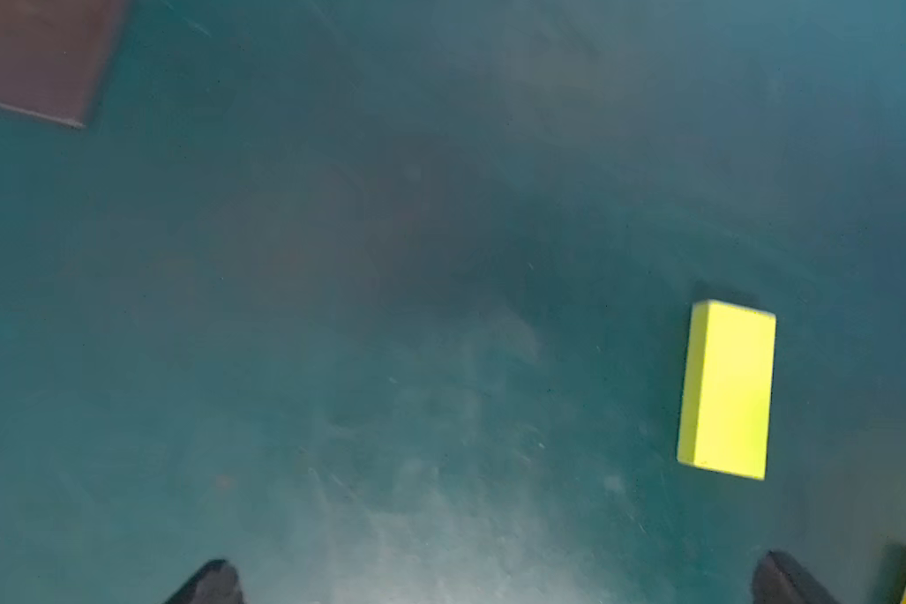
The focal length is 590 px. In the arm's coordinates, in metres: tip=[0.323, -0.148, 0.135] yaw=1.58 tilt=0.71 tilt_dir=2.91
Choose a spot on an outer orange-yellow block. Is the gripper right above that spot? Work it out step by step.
Outer orange-yellow block: pixel (731, 337)
Spot straight below the gripper: (425, 445)
Offset right in the picture ~ 0.115 m
Offset up in the picture ~ 0.036 m
Picture right, in the arm's axes = (cos(yaw), sin(yaw)) = (cos(1.58), sin(1.58)) = (-0.009, 1.000)
Picture up, in the arm's axes = (-sin(yaw), cos(yaw)) = (-1.000, -0.009)
Move = offset right * picture right + offset up * picture up = 0.115 * (-0.009, 1.000) + 0.036 * (-1.000, -0.009) = (-0.037, 0.115) m
Target = tip + move = (0.323, -0.148) + (-0.037, 0.115) = (0.286, -0.033) m
Length of the move = sqrt((-0.037)**2 + 0.115**2) = 0.121 m
Lined up (within 0.02 m)? 0.121 >= 0.02, so no
